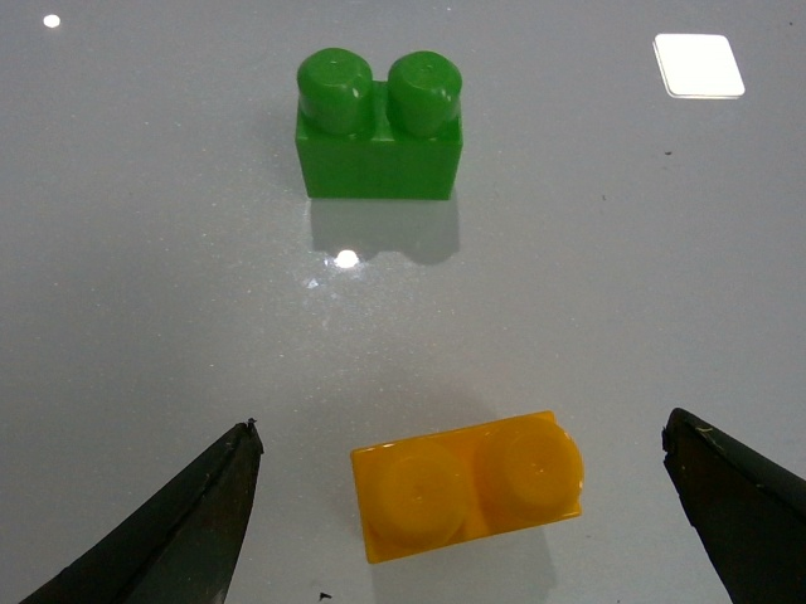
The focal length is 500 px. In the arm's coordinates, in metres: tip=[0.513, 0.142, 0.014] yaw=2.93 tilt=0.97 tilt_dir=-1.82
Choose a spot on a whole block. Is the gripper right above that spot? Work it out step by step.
Whole block: at (469, 485)
Spot straight below the gripper: (427, 445)
Gap right in the image ≈ 0.011 m
Gap up in the image ≈ -0.009 m
Image right, in the arm's axes = (cos(yaw), sin(yaw)) = (cos(2.93), sin(2.93)) = (-0.978, 0.210)
Image up, in the arm's axes = (-sin(yaw), cos(yaw)) = (-0.210, -0.978)
Move = gap right · image right + gap up · image up = 0.011 · (-0.978, 0.210) + (-0.009) · (-0.210, -0.978) = (-0.009, 0.011) m
Goal = tip + move = (0.513, 0.142) + (-0.009, 0.011) = (0.504, 0.153) m
Distance to move = √((-0.009)² + 0.011²) = 0.014 m
Lined up (within 0.02 m)? 0.014 < 0.02, so yes
